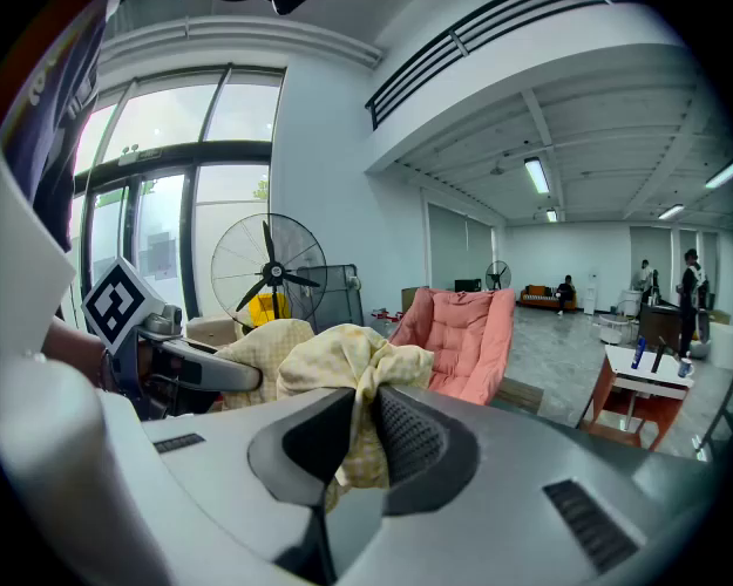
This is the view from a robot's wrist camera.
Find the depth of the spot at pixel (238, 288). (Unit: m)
1.123 m
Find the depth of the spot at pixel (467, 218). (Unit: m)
3.941 m
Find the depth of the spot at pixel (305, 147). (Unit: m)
1.744 m
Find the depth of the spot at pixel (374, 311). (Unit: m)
2.409 m
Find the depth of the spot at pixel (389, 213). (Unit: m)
2.492 m
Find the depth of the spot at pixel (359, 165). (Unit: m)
2.153 m
